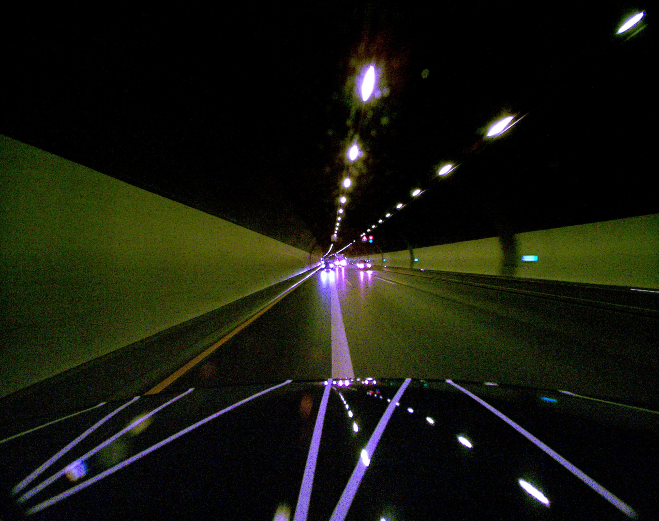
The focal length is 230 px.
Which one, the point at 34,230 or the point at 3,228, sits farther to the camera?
the point at 34,230

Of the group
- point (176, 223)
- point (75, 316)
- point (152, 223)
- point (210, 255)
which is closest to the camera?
point (75, 316)

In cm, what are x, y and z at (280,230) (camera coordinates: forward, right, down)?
(1601, -346, -227)

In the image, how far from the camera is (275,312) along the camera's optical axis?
7.63 m

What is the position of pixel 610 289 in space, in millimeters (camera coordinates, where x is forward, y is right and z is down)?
(10461, 12646, 1194)

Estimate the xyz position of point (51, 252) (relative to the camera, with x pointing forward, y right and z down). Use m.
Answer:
(3.29, -3.96, -0.15)

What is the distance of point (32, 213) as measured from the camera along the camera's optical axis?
306 cm

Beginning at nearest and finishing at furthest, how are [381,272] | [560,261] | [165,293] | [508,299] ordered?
[165,293] < [508,299] < [560,261] < [381,272]

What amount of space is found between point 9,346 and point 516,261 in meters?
21.4

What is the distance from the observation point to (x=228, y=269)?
29.2ft

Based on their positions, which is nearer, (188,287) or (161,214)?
(161,214)

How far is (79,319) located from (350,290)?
34.4 ft

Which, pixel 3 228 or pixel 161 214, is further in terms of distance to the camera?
pixel 161 214

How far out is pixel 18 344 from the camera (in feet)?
9.29

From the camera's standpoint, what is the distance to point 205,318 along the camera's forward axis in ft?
21.6

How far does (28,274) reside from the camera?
3.03 m

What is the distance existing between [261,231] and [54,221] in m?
9.11

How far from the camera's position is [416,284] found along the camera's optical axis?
14.8m

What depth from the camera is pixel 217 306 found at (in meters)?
7.44

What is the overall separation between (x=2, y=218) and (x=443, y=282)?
55.6 ft

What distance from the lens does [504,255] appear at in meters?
17.1

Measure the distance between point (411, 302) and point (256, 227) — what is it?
7977 millimetres

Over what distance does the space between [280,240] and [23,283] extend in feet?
46.1
